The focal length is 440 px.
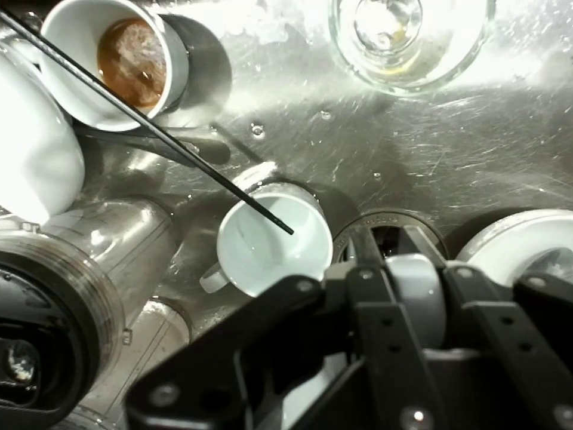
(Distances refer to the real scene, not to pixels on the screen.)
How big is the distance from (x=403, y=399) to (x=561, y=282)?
74mm

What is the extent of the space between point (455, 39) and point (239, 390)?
334mm

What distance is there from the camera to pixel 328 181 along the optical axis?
383 millimetres

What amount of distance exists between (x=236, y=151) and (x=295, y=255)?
0.111 meters

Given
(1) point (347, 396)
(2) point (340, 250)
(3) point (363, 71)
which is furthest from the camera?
(2) point (340, 250)

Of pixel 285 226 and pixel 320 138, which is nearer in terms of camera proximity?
pixel 285 226

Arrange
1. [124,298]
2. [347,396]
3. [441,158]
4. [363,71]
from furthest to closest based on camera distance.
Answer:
[441,158] > [363,71] > [124,298] > [347,396]

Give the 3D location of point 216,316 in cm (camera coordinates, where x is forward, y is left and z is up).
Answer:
(43.2, 6.8, -9.9)

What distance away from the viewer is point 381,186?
0.380 m

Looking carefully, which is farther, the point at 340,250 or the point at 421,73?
the point at 340,250

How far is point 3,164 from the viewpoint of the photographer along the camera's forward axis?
0.927 feet

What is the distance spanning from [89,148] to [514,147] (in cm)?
36.4

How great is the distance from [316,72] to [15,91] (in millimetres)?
208

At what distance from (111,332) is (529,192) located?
0.338 meters

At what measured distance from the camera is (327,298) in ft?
0.408

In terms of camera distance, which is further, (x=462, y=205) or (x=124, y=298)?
(x=462, y=205)

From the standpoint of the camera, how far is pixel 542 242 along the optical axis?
339mm

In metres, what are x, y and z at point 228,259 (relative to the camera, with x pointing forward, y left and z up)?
(0.336, 0.043, -0.034)

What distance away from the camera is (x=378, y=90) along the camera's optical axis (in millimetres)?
354

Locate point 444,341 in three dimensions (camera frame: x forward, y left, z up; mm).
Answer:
(124, -46, -37)

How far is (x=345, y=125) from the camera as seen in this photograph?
1.201 feet

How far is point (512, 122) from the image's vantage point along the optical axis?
1.151 ft

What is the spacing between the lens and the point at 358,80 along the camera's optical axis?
353mm
